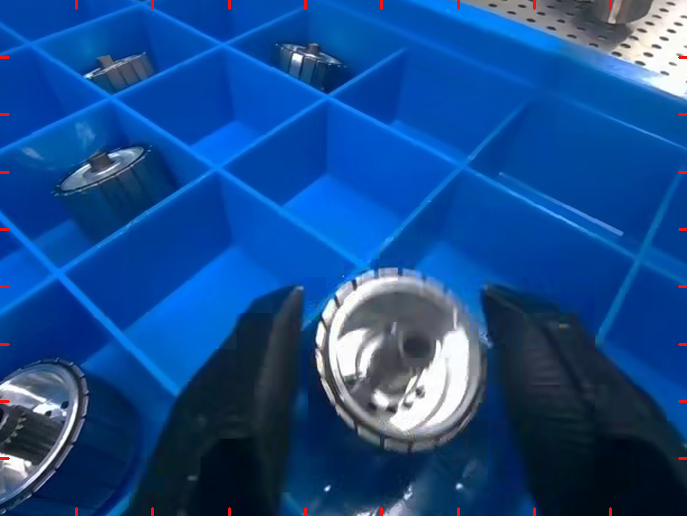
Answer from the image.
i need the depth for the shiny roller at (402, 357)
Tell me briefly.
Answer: Looks like 3.8 inches.
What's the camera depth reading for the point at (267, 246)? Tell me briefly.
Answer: 5.8 inches.
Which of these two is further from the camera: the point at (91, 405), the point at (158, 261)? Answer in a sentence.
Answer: The point at (158, 261) is further.
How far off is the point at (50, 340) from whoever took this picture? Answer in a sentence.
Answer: It's about 4.7 inches away.
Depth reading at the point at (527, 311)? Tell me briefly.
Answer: Approximately 3.5 inches.
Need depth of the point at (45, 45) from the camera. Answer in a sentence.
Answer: The point at (45, 45) sits about 7.3 inches away.
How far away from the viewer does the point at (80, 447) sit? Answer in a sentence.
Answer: It's about 3.8 inches away.
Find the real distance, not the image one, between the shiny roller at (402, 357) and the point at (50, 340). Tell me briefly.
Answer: Somewhere around 3.8 inches.
